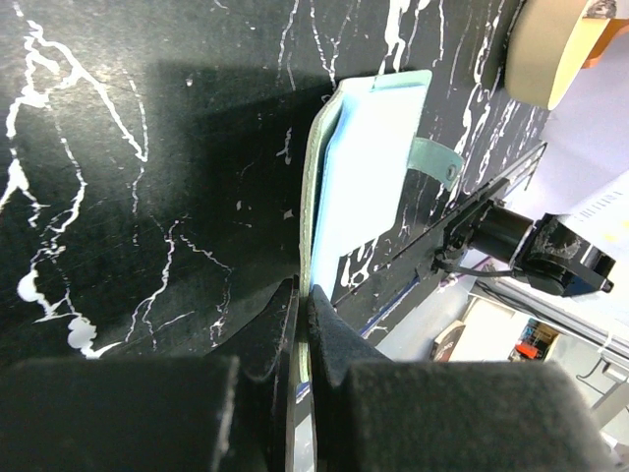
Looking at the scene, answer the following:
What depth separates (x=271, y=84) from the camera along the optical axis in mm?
139

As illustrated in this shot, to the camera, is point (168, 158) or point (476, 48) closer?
point (168, 158)

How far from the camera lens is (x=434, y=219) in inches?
14.68

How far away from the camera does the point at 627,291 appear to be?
0.396m

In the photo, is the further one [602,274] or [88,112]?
[602,274]

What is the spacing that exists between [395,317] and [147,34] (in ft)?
1.222

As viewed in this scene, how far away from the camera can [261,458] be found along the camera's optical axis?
0.064 metres

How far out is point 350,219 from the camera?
22.5 centimetres

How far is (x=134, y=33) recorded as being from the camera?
0.316 feet

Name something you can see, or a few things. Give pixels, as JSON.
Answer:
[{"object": "green cover", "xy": [312, 169]}]

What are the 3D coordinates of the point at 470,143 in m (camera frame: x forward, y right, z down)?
(0.349, 0.148, -0.087)

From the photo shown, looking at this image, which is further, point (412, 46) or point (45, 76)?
point (412, 46)

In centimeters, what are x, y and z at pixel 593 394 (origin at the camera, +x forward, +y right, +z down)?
(78.9, 59.3, 32.4)

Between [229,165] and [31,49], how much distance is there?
68mm

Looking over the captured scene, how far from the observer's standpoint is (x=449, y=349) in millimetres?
821

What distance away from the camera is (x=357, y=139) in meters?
0.189

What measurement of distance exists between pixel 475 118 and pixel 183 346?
29.8cm
